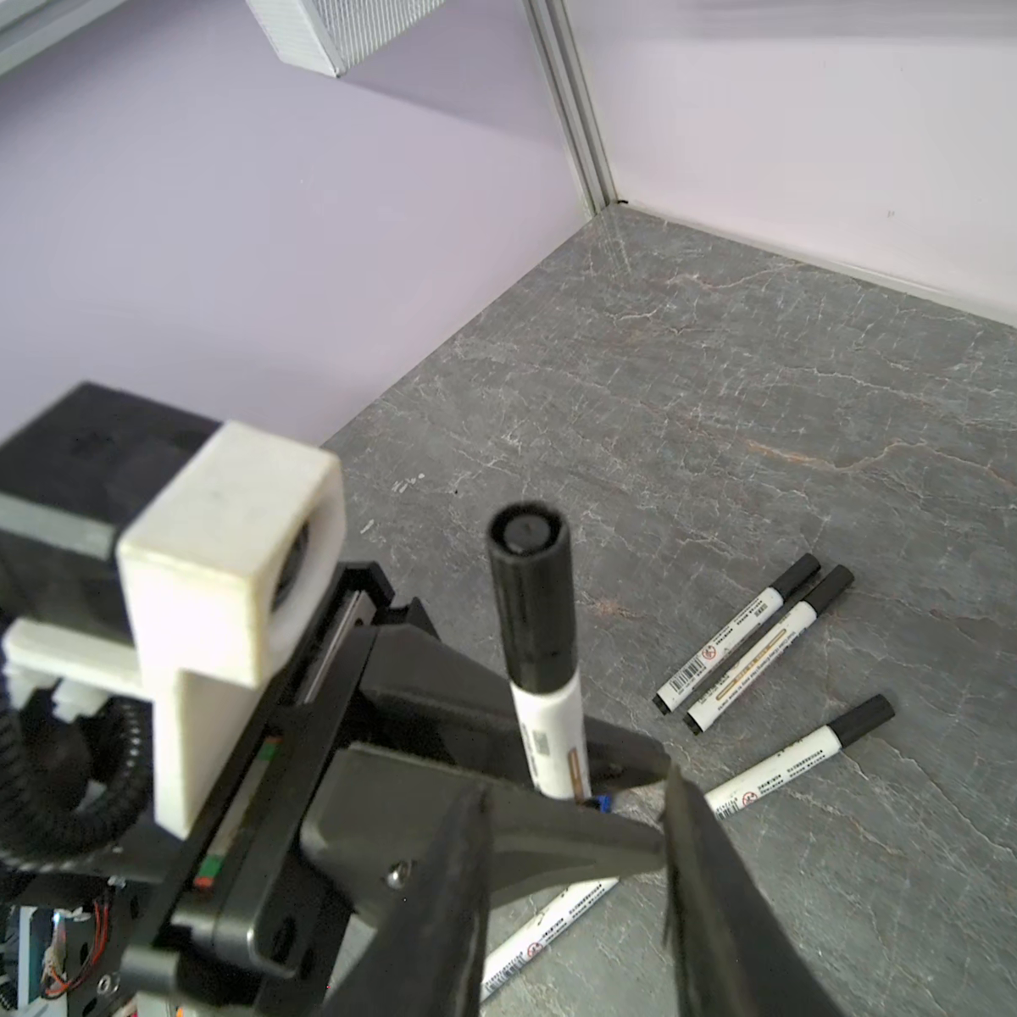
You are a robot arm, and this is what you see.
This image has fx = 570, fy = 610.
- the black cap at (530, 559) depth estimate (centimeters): 8
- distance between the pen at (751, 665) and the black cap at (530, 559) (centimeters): 30
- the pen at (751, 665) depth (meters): 0.35
